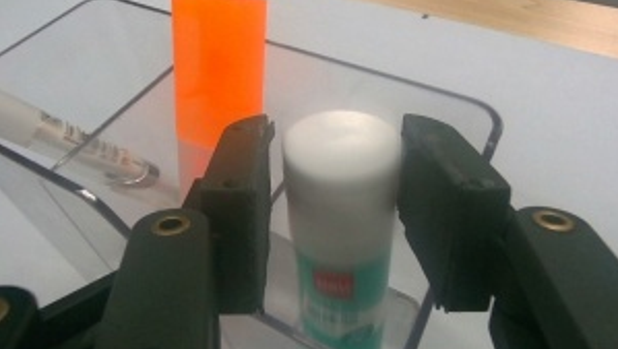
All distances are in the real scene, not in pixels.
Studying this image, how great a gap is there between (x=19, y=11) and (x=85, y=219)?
1.056 ft

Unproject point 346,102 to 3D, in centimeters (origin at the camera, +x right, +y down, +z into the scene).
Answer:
(1.0, -1.9, 12.0)

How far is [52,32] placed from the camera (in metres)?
0.131

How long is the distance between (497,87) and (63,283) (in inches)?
9.50

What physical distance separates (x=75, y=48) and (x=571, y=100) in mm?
245

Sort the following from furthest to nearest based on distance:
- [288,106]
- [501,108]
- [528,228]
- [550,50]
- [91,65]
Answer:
[550,50]
[501,108]
[91,65]
[288,106]
[528,228]

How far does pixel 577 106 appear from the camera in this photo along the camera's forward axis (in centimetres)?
24.5

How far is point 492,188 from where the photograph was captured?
0.071 meters

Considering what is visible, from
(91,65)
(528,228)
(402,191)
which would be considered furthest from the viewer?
(91,65)

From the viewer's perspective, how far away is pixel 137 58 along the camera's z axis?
149 mm

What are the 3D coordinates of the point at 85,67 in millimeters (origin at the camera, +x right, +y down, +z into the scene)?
(-73, -35, 144)

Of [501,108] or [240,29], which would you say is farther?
[501,108]

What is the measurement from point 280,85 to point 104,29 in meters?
0.063

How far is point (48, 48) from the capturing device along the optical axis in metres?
0.131

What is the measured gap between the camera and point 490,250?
0.075 m

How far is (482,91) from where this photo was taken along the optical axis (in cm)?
25.5

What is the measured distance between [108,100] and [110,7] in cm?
3.2

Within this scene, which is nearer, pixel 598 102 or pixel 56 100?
pixel 56 100

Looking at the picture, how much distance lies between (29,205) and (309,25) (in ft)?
0.745

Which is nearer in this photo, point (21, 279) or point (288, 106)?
point (288, 106)

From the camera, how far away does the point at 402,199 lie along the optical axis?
97 millimetres

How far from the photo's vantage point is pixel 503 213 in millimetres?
72

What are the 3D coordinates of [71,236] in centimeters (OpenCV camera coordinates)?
(-6.8, 1.8, 12.7)
